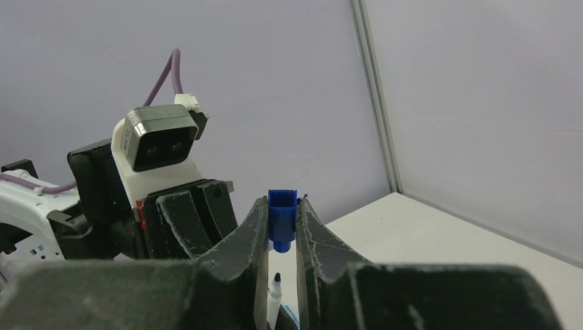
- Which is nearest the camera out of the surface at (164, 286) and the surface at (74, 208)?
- The surface at (164, 286)
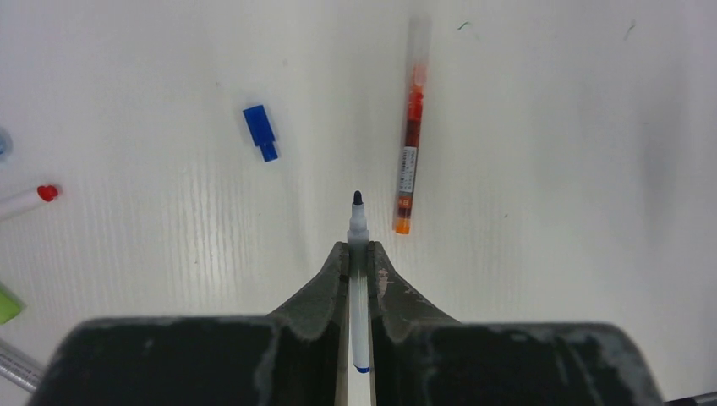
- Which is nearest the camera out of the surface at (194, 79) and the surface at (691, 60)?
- The surface at (194, 79)
